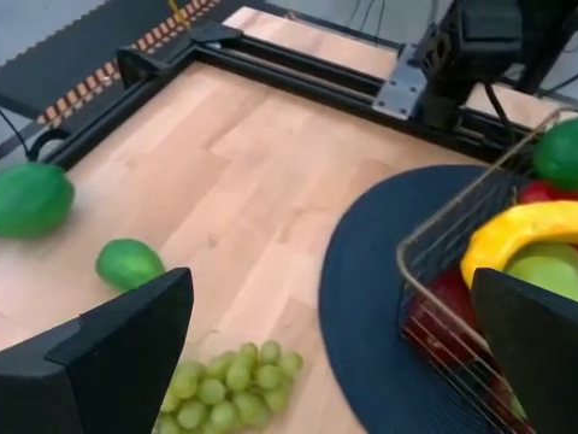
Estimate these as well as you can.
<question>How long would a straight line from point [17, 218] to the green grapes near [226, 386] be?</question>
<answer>24.7 centimetres</answer>
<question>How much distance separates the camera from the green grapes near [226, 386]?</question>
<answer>28.8 centimetres</answer>
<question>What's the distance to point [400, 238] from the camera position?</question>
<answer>41.6 centimetres</answer>
